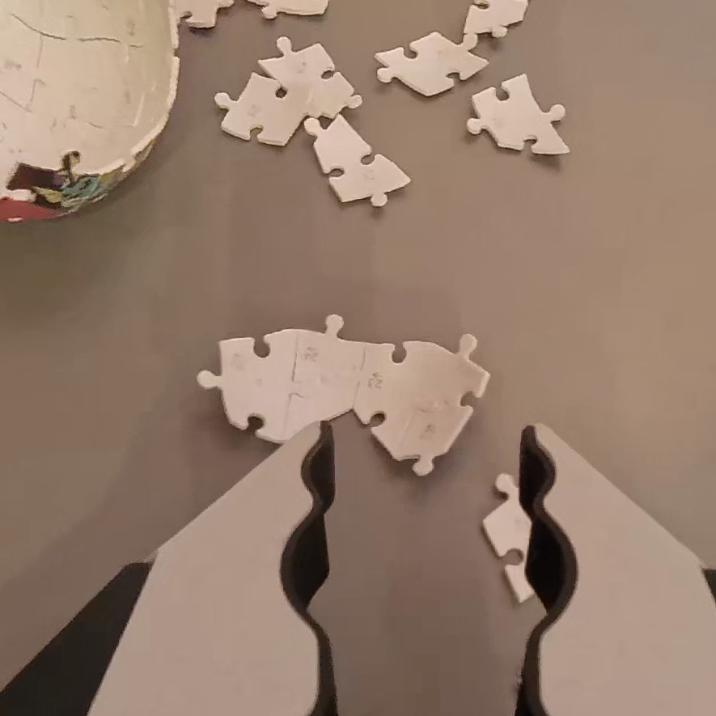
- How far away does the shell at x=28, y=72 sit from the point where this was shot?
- It's 29 cm away.
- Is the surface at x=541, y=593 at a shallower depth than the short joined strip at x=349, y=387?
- Yes.
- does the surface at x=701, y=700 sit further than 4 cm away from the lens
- Yes.
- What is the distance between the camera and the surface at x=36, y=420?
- About 23 cm from the camera.
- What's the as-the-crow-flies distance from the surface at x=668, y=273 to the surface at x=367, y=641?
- 16 cm or so.
